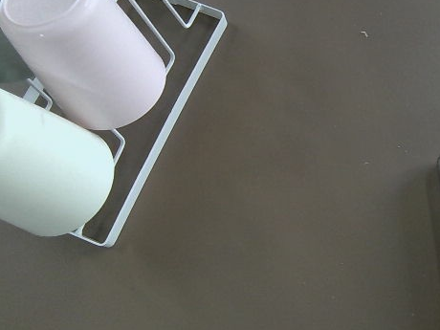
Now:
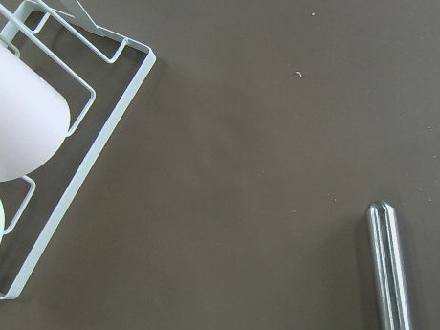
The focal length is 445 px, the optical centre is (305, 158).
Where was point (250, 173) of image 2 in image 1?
[322, 128]
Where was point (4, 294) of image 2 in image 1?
[101, 241]
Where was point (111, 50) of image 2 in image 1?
[185, 17]
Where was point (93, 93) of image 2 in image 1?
[172, 56]
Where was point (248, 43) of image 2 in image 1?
[313, 6]
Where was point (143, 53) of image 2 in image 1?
[215, 18]
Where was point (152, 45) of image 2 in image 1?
[223, 10]
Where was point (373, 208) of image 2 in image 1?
out of view
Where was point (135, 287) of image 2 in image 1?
[221, 234]
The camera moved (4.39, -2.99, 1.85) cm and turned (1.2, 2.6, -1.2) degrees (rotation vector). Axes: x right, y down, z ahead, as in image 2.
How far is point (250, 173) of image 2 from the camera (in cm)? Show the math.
Match in image 1: (322, 128)
Lens distortion: small
With the camera's turn undone = (322, 128) rotated by (-1.2, -2.6, 1.2) degrees = (302, 138)
Disparity in x = 302 - 250 = 52 px
Pixels from centre = 302 - 305 = -3 px
Depth = (focal length · move right - pixels from centre · move ahead) / disparity = (445 · 4.39 - (-3) · 1.85) / 52 = (1953.55 - (-5.55)) / 52 = 1959.1 / 52 = 37.7 cm
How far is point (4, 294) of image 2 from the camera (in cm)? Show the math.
Match in image 1: (101, 241)
Lens distortion: small
With the camera's turn undone = (101, 241) rotated by (-1.2, -2.6, 1.2) degrees = (73, 248)
Disparity in x = 73 - 4 = 69 px
Pixels from centre = 73 - 305 = -232 px
Depth = (focal length · move right - pixels from centre · move ahead) / disparity = (445 · 4.39 - (-232) · 1.85) / 69 = (1953.55 - (-429.2)) / 69 = 2382.75 / 69 = 34.5 cm
